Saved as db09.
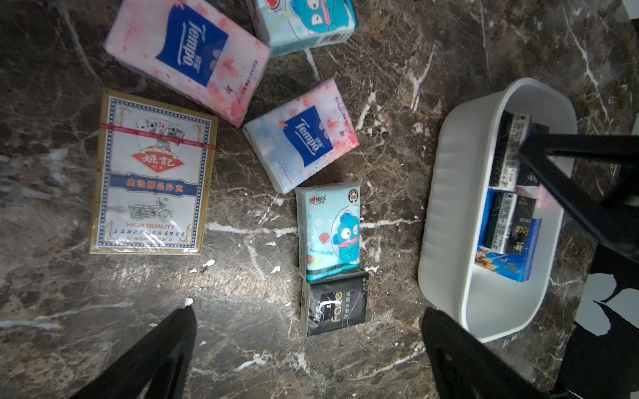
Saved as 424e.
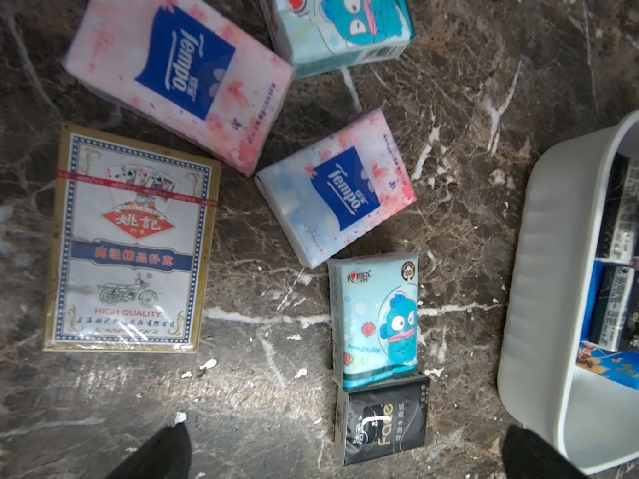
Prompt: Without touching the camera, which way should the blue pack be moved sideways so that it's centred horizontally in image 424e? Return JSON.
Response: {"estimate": "left"}

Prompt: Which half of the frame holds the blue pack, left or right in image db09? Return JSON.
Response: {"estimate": "right"}

